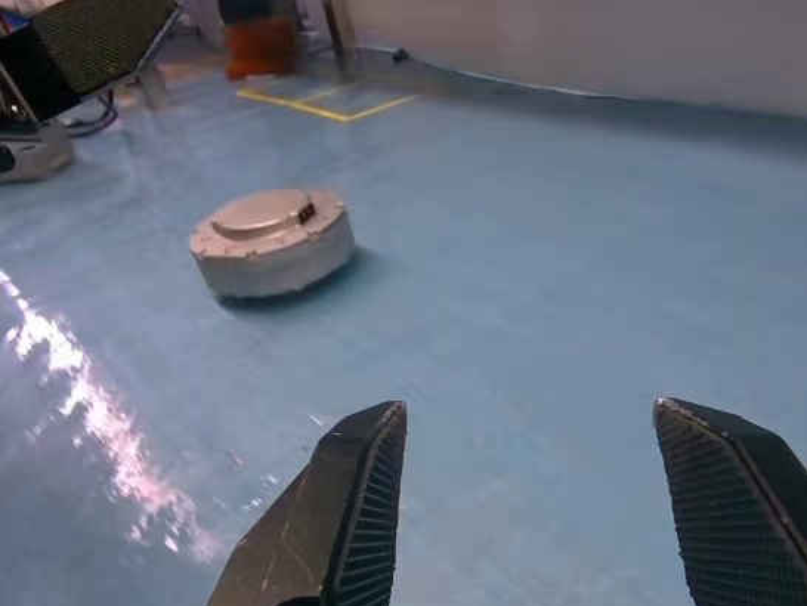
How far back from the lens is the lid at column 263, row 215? The depth is 38.4cm.
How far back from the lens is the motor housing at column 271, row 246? The depth is 36.8cm.
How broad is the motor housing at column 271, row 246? Something like 10.2cm.
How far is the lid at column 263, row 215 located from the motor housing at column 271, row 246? roughly 3.1cm
